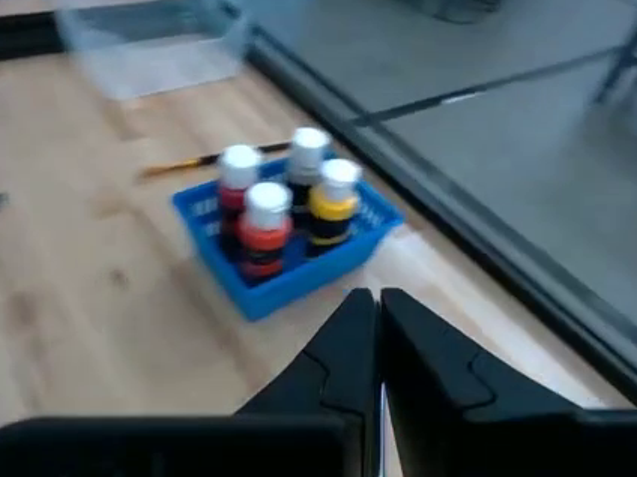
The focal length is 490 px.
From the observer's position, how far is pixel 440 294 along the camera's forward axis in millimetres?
424

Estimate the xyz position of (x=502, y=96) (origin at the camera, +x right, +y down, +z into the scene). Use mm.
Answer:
(991, -763, 2575)

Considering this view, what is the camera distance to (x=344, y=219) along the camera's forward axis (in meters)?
0.383

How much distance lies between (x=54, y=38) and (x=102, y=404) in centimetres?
48.0

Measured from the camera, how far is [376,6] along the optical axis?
124.69 inches

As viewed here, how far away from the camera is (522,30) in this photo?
3217 millimetres

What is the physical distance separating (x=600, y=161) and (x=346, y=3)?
6.062 feet

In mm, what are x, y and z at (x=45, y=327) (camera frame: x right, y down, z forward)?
(-191, 63, 353)

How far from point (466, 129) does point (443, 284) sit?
2.031 metres

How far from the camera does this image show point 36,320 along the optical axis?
1.166ft

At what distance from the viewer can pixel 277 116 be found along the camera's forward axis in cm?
58.1

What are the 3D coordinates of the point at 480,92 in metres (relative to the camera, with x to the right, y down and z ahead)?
(0.870, -0.787, 2.582)

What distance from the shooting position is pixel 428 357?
0.072 meters

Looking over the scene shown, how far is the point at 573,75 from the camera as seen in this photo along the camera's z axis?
287.3 centimetres

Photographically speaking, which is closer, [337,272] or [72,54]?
[337,272]

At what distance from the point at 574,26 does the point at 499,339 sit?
3.765 m

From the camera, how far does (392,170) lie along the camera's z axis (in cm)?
51.9

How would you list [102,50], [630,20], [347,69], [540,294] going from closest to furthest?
1. [540,294]
2. [102,50]
3. [347,69]
4. [630,20]

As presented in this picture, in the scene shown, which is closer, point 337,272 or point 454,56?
point 337,272

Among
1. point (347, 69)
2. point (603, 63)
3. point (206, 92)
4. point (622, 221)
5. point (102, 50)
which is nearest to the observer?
point (102, 50)

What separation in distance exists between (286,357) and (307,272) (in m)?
0.065

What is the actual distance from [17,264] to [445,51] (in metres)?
2.858

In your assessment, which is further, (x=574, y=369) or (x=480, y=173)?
(x=480, y=173)
